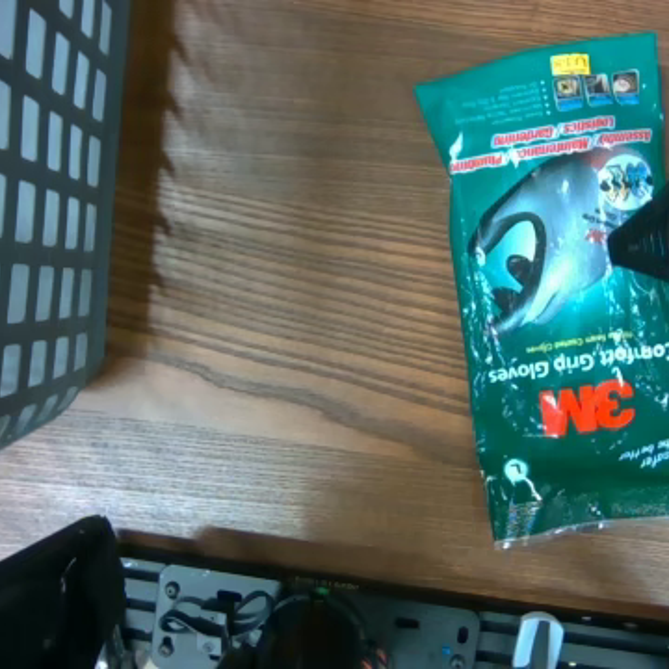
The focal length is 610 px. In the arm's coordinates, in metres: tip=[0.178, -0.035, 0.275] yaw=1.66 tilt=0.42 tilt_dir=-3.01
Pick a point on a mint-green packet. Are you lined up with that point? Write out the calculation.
Mint-green packet: at (547, 119)
Going straight down, the gripper lands at: (421, 370)
Error right in the picture ≈ 0.069 m
Error up in the picture ≈ 0.146 m
Picture right, in the arm's axes = (cos(yaw), sin(yaw)) = (cos(1.66), sin(1.66)) = (-0.089, 0.996)
Picture up, in the arm's axes = (-sin(yaw), cos(yaw)) = (-0.996, -0.089)
Move = error right × picture right + error up × picture up = 0.069 × (-0.089, 0.996) + 0.146 × (-0.996, -0.089) = (-0.152, 0.056) m
Goal = tip + move = (0.178, -0.035) + (-0.152, 0.056) = (0.026, 0.021) m
Length of the move = √((-0.152)² + 0.056²) = 0.162 m
Lined up (within 0.02 m)? 0.162 ≥ 0.02, so no
